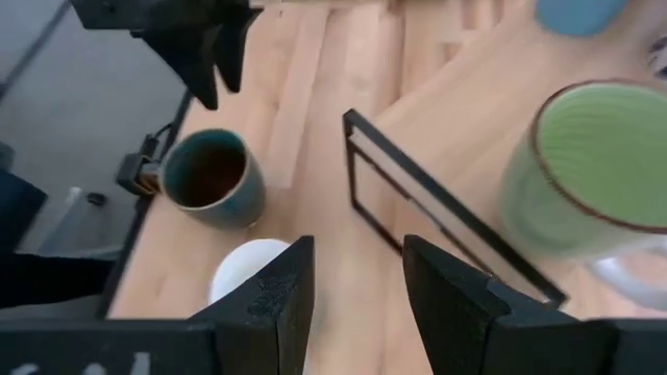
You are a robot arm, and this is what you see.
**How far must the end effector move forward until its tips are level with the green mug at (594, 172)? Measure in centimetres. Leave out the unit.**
11.2

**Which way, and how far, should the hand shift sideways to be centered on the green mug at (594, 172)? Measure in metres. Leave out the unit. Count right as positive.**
0.161

